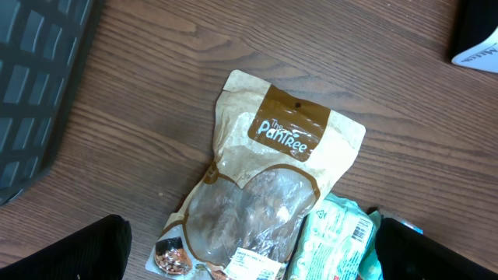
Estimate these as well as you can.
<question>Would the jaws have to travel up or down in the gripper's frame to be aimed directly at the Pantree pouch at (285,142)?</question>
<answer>down</answer>
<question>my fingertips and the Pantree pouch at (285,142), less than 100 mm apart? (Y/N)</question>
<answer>N</answer>
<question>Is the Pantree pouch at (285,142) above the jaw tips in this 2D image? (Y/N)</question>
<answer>Y</answer>
